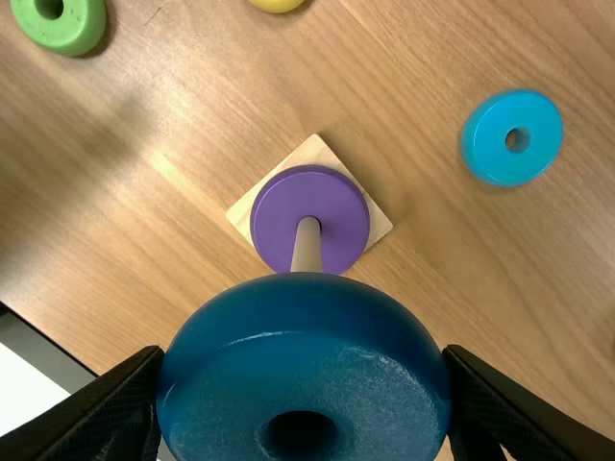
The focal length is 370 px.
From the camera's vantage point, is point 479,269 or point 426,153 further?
point 479,269

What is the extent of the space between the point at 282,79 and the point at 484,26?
0.135 metres

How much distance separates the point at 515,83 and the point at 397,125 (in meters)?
0.082

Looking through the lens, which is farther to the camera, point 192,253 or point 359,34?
point 192,253

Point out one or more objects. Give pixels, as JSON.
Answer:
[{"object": "purple ring", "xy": [280, 216]}, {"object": "dark blue ring", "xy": [307, 331]}]

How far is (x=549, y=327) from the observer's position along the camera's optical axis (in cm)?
29.5

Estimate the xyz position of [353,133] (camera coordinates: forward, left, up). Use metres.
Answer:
(0.258, -0.036, 0.068)

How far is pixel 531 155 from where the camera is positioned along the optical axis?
0.240 metres

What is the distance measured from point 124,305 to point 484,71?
31.6cm

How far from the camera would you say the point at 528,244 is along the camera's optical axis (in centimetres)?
27.7

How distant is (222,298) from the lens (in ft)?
0.280

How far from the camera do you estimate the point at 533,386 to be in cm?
31.1

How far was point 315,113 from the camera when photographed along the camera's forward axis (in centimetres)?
25.5

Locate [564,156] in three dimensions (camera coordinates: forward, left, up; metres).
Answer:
(0.258, -0.184, 0.054)

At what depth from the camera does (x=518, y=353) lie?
0.303 m

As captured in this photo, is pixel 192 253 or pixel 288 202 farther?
pixel 192 253

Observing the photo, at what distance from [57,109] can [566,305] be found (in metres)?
0.406

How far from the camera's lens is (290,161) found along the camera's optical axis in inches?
9.63
